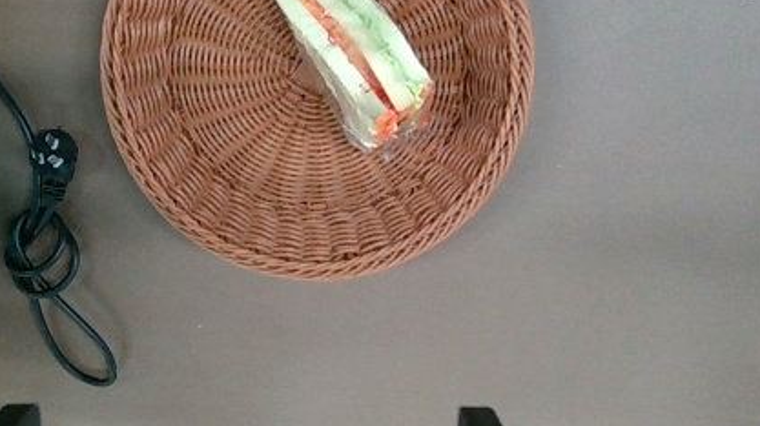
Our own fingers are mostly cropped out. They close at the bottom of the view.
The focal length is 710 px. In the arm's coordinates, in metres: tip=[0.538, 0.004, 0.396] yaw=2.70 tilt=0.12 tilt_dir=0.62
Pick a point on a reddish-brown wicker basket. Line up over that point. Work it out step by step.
Reddish-brown wicker basket: at (232, 141)
Going straight down, the gripper lands at: (316, 126)
Error right in the image ≈ -0.064 m
Error up in the image ≈ -0.012 m
Image right, in the arm's axes = (cos(yaw), sin(yaw)) = (cos(2.70), sin(2.70)) = (-0.904, 0.427)
Image up, in the arm's axes = (-sin(yaw), cos(yaw)) = (-0.427, -0.904)
Move = error right * image right + error up * image up = -0.064 * (-0.904, 0.427) + (-0.012) * (-0.427, -0.904) = (0.063, -0.016) m
Goal = tip + move = (0.538, 0.004) + (0.063, -0.016) = (0.601, -0.012) m
Length of the move = sqrt(0.063^2 + (-0.016)^2) = 0.065 m
Lined up before the move (within 0.02 m)? 0.065 >= 0.02, so no
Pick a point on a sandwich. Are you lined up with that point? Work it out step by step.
Sandwich: at (372, 73)
Going straight down, the gripper lands at: (316, 126)
Error right in the image ≈ 0.038 m
Error up in the image ≈ 0.049 m
Image right, in the arm's axes = (cos(yaw), sin(yaw)) = (cos(2.70), sin(2.70)) = (-0.904, 0.427)
Image up, in the arm's axes = (-sin(yaw), cos(yaw)) = (-0.427, -0.904)
Move = error right * image right + error up * image up = 0.038 * (-0.904, 0.427) + 0.049 * (-0.427, -0.904) = (-0.055, -0.028) m
Goal = tip + move = (0.538, 0.004) + (-0.055, -0.028) = (0.483, -0.024) m
Length of the move = sqrt((-0.055)^2 + (-0.028)^2) = 0.062 m
Lined up (within 0.02 m)? 0.062 >= 0.02, so no
